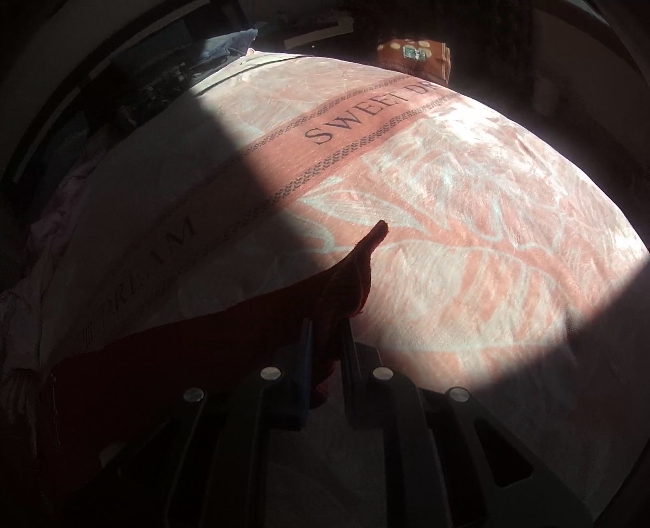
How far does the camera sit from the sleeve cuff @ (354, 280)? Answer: 137 millimeters
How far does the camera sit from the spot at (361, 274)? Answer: 140 millimeters
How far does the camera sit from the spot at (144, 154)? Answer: 425 millimeters
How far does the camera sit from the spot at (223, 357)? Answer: 158 millimeters
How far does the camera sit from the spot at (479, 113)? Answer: 230 millimeters
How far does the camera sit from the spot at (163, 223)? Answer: 258 millimeters
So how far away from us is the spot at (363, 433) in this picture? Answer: 124 millimeters
